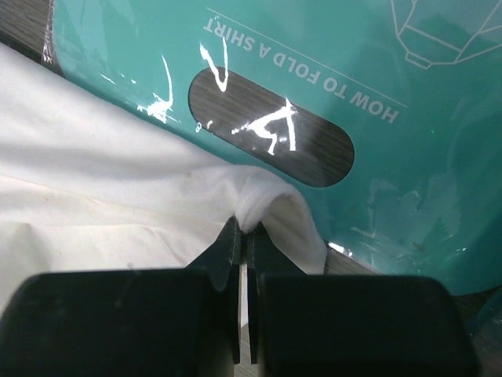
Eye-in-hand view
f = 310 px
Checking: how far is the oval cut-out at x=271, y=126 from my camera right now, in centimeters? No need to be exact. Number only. 14
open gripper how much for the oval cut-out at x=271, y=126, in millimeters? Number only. 31
